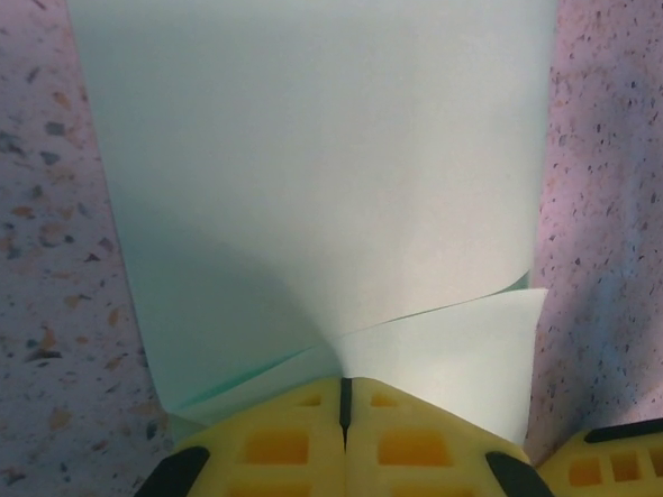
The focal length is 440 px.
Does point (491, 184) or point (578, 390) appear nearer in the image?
point (491, 184)

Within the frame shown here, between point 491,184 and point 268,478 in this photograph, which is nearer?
point 268,478

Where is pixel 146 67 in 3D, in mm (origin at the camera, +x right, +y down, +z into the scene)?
(-27, -26, 63)

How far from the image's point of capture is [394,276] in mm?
96

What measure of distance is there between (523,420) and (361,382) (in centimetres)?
7.9

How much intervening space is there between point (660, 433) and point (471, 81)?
0.403 feet

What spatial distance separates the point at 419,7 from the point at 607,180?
0.289 feet

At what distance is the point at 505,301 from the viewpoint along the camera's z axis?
0.12 metres

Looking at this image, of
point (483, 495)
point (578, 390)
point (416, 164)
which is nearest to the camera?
point (483, 495)

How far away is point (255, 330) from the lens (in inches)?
3.20

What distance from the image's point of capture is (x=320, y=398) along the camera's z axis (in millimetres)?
80

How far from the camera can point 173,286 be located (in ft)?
0.24

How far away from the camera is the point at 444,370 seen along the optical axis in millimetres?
111

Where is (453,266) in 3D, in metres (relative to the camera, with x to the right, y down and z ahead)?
(0.029, 0.004, 0.105)

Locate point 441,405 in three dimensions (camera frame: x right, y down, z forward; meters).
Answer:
(0.029, 0.041, 0.113)

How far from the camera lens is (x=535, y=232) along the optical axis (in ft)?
0.39

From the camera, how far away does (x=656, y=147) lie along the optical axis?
0.15 metres

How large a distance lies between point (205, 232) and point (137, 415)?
0.03 m

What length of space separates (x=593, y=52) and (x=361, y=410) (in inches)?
4.49

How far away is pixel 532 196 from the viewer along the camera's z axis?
115 mm

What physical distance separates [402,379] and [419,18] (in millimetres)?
79

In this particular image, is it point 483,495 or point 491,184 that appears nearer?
point 483,495

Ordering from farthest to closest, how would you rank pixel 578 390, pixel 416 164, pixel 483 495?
pixel 578 390
pixel 416 164
pixel 483 495
